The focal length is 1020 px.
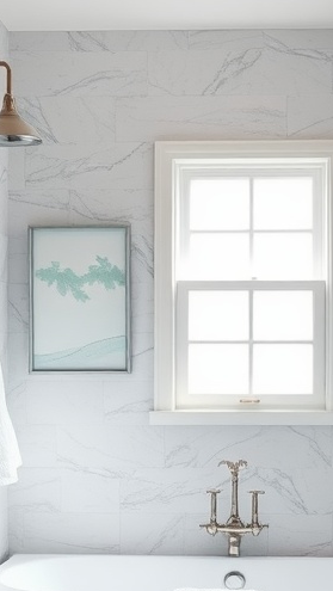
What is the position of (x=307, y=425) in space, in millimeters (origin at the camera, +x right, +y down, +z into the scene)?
(570, 526, 4086)

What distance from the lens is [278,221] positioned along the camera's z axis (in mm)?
4257

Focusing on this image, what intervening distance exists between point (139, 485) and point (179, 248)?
99 centimetres

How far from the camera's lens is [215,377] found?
166 inches

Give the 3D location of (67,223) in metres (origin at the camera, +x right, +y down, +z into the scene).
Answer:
(-0.41, -0.29, 4.24)

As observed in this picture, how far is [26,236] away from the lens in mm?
4271

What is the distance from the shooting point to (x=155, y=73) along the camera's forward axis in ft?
14.0

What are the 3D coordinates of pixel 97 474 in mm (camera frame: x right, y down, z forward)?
(-284, 734, 4152)

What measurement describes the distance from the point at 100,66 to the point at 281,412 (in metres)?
1.60

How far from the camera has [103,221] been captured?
4.24 meters

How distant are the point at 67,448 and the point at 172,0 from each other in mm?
1801

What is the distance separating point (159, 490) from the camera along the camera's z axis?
4126 millimetres

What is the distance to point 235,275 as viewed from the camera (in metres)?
4.26

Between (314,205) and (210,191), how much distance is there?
0.43m

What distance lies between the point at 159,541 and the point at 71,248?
1.25m

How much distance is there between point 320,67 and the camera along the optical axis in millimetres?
4205

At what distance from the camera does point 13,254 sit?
4.27 metres

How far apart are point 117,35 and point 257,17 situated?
0.59 meters
